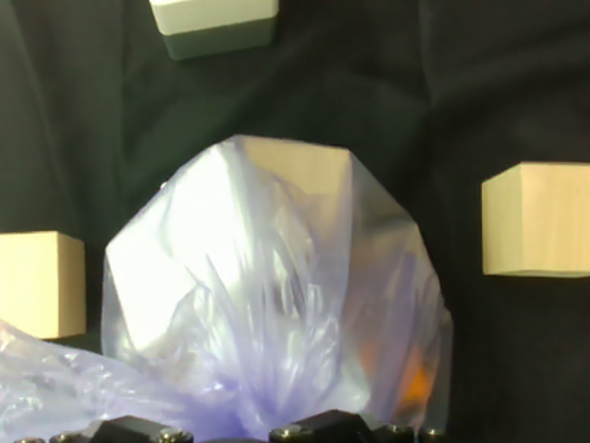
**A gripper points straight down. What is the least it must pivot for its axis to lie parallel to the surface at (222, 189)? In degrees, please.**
Approx. 55°.

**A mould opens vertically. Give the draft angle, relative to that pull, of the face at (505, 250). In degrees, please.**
Approx. 3°.

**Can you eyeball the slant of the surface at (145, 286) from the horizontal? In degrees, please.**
Approx. 53°.

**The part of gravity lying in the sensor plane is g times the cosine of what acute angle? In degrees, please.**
Approx. 81°.

